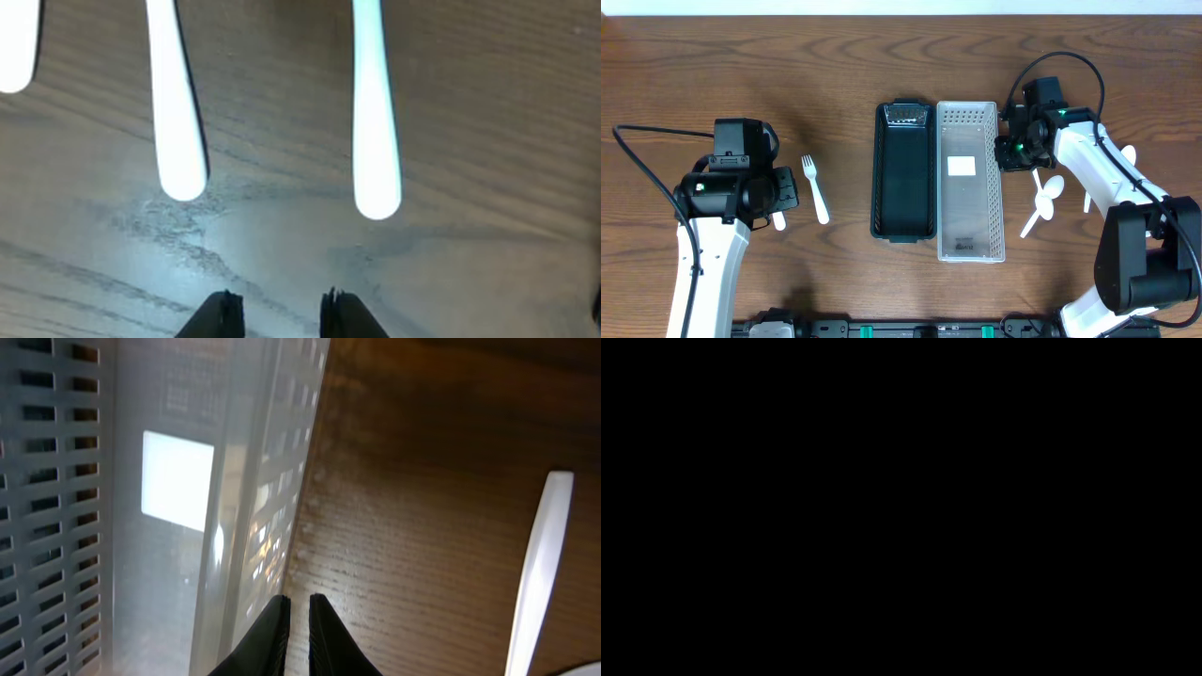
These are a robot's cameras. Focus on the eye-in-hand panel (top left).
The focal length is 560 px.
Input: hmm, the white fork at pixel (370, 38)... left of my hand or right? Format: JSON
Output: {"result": "right"}
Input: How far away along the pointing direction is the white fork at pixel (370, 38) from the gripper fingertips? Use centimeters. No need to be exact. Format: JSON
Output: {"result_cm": 18}
